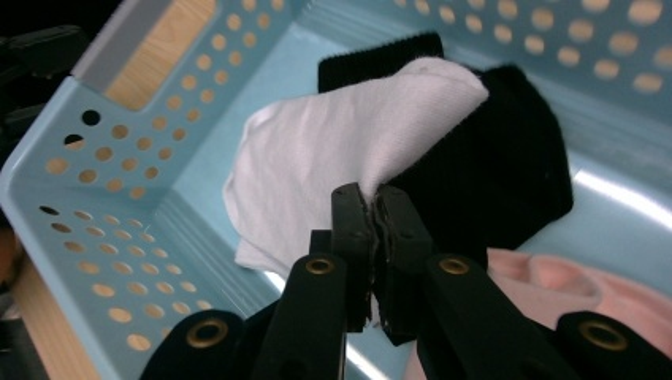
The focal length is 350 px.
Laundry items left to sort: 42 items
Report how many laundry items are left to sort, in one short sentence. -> There are 42 items left to sort.
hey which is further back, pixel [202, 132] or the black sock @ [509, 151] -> pixel [202, 132]
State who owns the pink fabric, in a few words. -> Can't tell from the photo.
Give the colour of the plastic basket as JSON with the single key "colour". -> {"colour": "light blue"}
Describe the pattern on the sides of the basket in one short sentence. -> The sides have rows of round holes.
